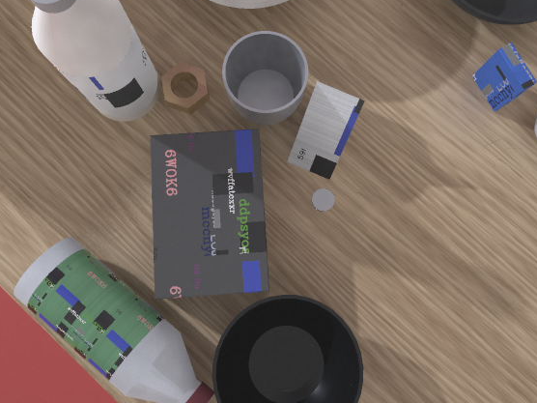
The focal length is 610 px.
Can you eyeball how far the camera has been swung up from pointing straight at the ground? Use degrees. 8
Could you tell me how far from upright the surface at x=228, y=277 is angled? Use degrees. 90
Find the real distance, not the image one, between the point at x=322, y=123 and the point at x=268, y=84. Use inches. 3
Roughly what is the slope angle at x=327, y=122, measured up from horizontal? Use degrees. 51
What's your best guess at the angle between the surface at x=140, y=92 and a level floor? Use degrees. 90
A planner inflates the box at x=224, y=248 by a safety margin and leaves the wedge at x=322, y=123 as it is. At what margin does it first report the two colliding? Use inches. 1
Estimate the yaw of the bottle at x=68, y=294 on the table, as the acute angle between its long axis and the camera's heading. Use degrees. 50
